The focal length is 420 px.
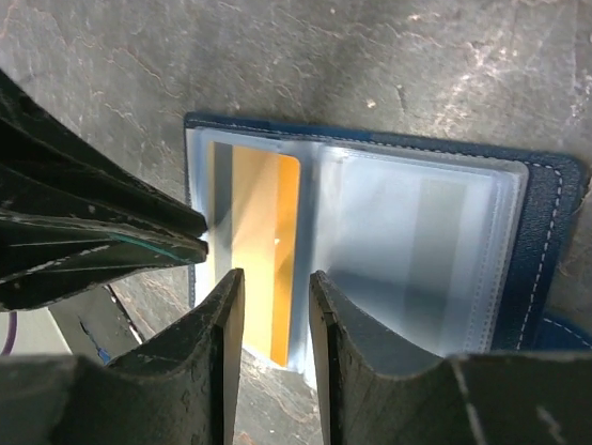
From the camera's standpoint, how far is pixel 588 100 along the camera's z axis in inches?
4.01

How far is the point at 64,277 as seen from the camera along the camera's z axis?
6.52 inches

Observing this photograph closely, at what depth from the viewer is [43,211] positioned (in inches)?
5.03

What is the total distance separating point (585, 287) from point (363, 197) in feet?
0.211

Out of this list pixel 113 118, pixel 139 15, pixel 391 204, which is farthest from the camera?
pixel 113 118

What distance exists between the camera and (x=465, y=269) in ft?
0.396

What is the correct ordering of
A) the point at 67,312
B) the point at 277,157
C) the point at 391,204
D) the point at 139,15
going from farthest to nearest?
the point at 67,312, the point at 139,15, the point at 277,157, the point at 391,204

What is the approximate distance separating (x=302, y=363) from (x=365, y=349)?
3.77 inches

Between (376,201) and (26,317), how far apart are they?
1.506 feet

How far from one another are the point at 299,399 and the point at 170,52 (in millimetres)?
174

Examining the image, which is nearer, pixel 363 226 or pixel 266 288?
pixel 363 226

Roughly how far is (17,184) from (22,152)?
1.8 centimetres

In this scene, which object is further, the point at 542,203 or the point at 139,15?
the point at 139,15

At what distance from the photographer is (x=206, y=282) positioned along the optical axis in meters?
0.205

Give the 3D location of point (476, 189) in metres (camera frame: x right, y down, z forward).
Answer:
(0.049, -0.009, 0.115)

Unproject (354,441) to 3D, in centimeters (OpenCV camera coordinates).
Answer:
(0.9, 3.4, 6.4)

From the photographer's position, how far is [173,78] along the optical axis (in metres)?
0.202

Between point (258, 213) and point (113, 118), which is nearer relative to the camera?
point (258, 213)

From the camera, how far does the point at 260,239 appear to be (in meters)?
0.166

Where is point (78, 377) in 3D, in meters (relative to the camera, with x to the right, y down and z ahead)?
(-0.018, 0.013, 0.033)

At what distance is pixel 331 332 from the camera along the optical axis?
0.092 metres

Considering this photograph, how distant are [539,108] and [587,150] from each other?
0.015m

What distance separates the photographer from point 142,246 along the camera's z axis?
0.158 meters
